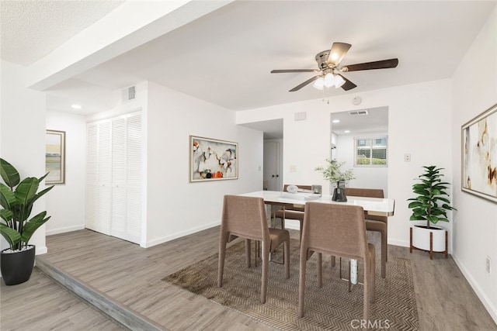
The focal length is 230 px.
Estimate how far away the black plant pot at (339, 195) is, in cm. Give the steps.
Endpoints: (331, 198), (346, 198)
Real size ≈ 15.2 cm
Apparent size = 346 − 331 = 15 px
Distance from the camera = focal length × real size / apparent size = 230 × 15.2 / 15 = 233.1 cm
